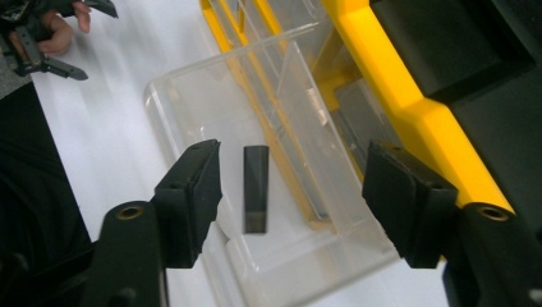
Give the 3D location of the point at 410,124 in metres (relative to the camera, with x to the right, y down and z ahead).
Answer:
(0.059, -0.012, 0.117)

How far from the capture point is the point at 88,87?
417mm

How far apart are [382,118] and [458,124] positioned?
10.3 centimetres

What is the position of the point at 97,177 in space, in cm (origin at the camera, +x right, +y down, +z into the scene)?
(-24.6, 3.4, 39.4)

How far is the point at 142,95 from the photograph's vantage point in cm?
42.4

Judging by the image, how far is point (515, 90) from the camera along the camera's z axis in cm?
12.1

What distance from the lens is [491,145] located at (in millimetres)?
114

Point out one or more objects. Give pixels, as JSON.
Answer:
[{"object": "small black bar", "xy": [256, 187]}]

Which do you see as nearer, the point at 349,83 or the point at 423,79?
the point at 423,79

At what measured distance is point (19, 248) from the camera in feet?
1.303

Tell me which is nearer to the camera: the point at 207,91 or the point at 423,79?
the point at 423,79

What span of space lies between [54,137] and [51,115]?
33mm

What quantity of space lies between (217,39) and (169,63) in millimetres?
86

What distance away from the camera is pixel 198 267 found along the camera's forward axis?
0.383 meters

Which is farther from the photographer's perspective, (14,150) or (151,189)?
(14,150)

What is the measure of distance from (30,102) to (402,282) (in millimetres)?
672

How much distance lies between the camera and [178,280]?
0.377m

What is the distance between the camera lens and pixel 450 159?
0.363 feet
